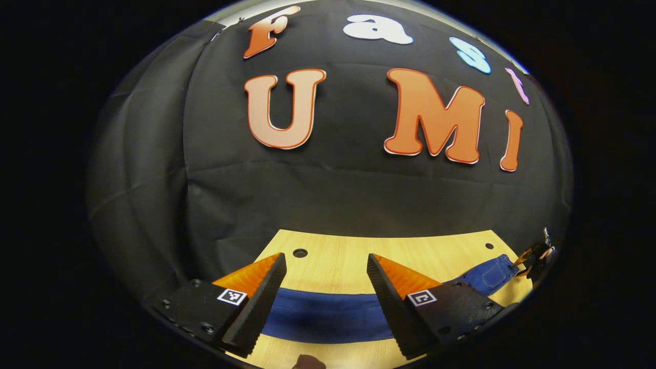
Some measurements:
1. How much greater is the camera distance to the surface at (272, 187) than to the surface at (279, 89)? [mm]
156
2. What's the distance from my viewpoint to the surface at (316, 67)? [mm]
368
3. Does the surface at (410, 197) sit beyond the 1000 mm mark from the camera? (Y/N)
N
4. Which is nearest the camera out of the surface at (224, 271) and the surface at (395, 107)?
surface at (395, 107)
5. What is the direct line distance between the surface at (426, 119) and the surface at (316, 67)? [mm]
376
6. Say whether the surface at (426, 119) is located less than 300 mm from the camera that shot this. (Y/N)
N
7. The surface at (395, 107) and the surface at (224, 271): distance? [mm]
1061
